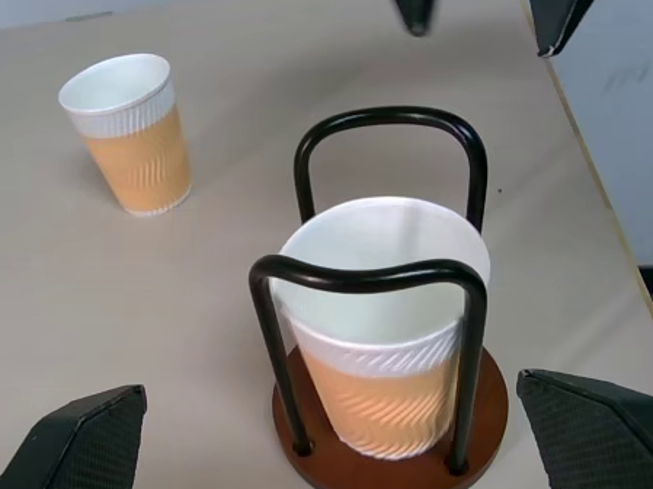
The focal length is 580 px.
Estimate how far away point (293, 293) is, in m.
0.196
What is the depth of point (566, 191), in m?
0.335
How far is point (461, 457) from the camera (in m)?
0.224
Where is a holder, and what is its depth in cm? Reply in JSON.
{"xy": [358, 480], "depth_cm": 23.7}
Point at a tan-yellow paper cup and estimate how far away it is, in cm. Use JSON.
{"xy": [106, 120], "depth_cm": 33.2}
